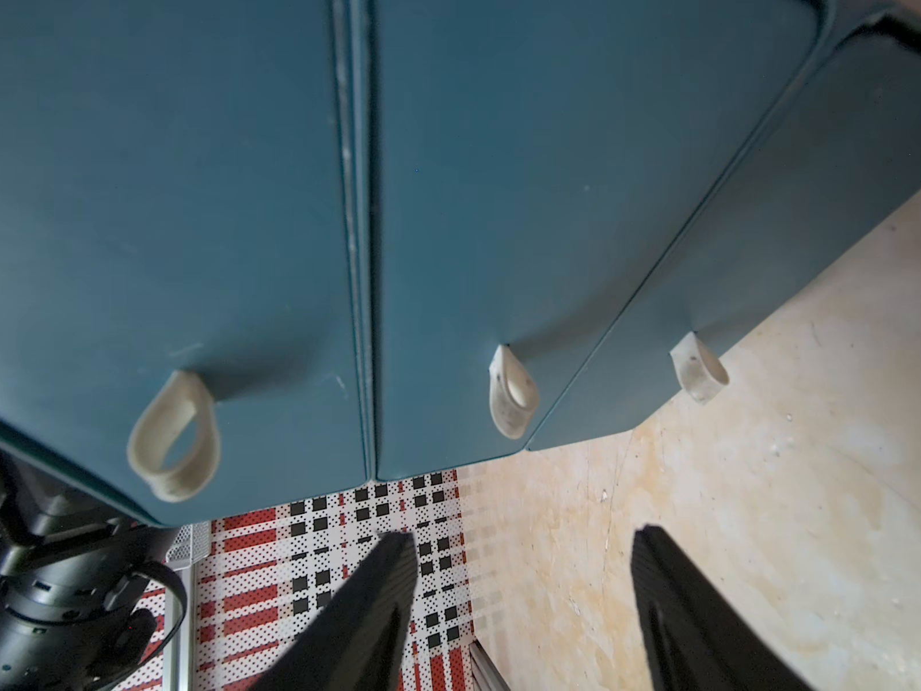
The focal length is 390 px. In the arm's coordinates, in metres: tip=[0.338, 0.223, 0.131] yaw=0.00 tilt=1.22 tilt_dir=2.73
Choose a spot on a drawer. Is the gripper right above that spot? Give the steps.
Drawer: pixel (896, 104)
Going straight down, the gripper lands at: (831, 483)
Offset right in the image ≈ 0.040 m
Offset up in the image ≈ 0.095 m
Image right, in the arm's axes = (cos(yaw), sin(yaw)) = (cos(0.00), sin(0.00)) = (1.000, 0.000)
Image up, in the arm's axes = (-sin(yaw), cos(yaw)) = (0.000, 1.000)
Move = offset right * image right + offset up * image up = 0.040 * (1.000, 0.000) + 0.095 * (0.000, 1.000) = (0.040, 0.095) m
New position = tip + move = (0.338, 0.223) + (0.040, 0.095) = (0.378, 0.318) m
Distance to move = sqrt(0.040^2 + 0.095^2) = 0.103 m
Lined up (within 0.02 m)? 0.103 >= 0.02, so no
